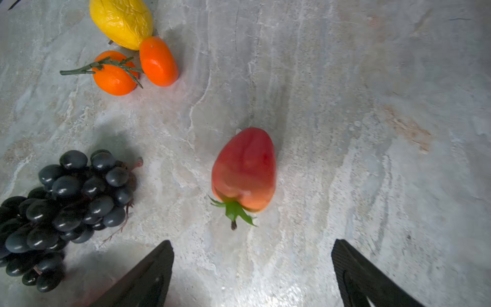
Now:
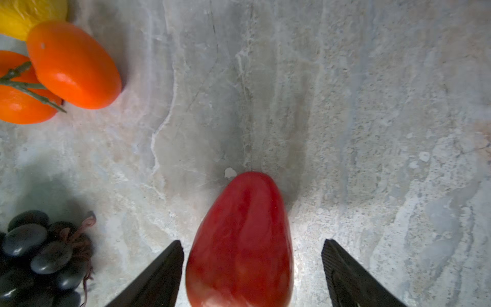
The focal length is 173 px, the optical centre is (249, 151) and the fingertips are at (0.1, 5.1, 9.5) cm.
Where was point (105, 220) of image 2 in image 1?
[150, 163]
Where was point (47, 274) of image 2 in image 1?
[112, 186]
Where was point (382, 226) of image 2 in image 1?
[335, 167]
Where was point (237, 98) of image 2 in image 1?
[247, 87]
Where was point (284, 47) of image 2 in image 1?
[275, 60]
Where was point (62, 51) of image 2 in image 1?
[159, 50]
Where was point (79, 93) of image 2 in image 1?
[160, 73]
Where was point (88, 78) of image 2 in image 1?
[167, 66]
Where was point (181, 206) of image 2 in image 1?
[204, 153]
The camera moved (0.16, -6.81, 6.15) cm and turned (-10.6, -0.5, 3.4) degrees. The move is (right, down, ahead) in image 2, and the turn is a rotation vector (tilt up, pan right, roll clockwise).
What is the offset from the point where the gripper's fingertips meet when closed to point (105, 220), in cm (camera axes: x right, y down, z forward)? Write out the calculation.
Match in image 1: (150, 163)
Lens distortion: small
With the camera's turn undone = (150, 163) rotated by (10.6, 0.5, -3.4) degrees = (152, 137)
Shift in y = 137 - 220 = -83 px
Pixels from centre = 137 - 151 = -14 px
Depth = (focal length * move down - pixels from centre * move ahead) / shift = (173 * (-6.81) - (-14) * 6.15) / (-83) = (-1178.13 - (-86.1)) / (-83) = -1092.03 / (-83) = 13.2 cm
Right of the camera ≈ -11.1 cm
Down from the camera ≈ 4.9 cm
Offset = (right, down, depth) - fingertips = (-11.1, 4.9, 13.2) - (0.1, 5.1, 9.5) = (-11.2, -0.2, 3.7) cm
Would closing now pinch that exact spot? no
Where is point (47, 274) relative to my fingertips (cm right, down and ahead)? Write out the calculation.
Match in image 1: (112, 186)
Lens distortion: small
With the camera's turn undone = (112, 186) rotated by (10.6, 0.5, -3.4) degrees = (119, 161)
Shift in y = 161 - 274 = -113 px
Pixels from centre = 161 - 151 = 10 px
Depth = (focal length * move down - pixels from centre * move ahead) / shift = (173 * (-6.81) - 10 * 6.15) / (-113) = (-1178.13 - 61.5) / (-113) = -1239.63 / (-113) = 11.0 cm
Right of the camera ≈ -13.0 cm
Down from the camera ≈ 7.3 cm
Offset = (right, down, depth) - fingertips = (-13.0, 7.3, 11.0) - (0.1, 5.1, 9.5) = (-13.1, 2.2, 1.5) cm
Would closing now pinch that exact spot? no
